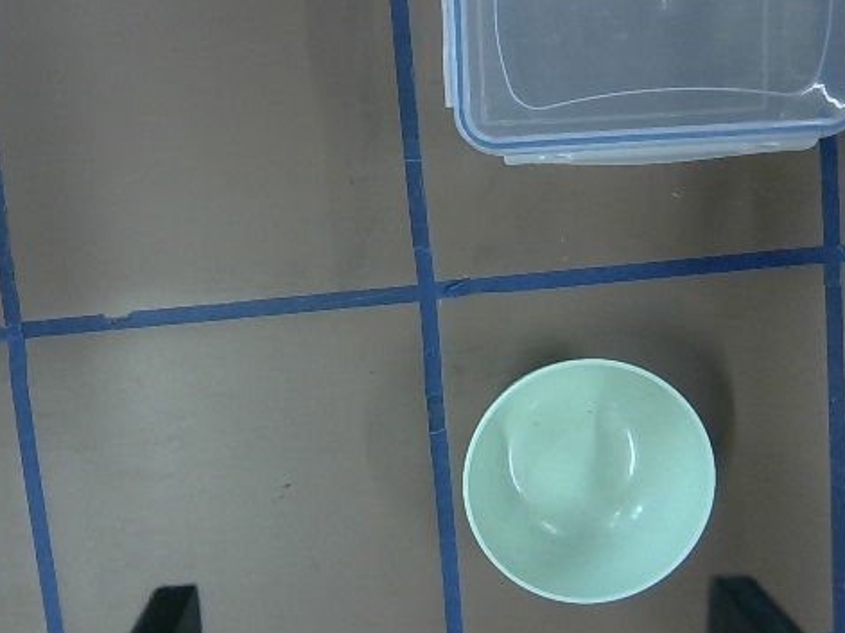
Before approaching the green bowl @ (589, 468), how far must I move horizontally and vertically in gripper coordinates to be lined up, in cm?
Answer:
right: 10.7; down: 8.1
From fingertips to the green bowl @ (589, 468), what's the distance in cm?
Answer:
35.8
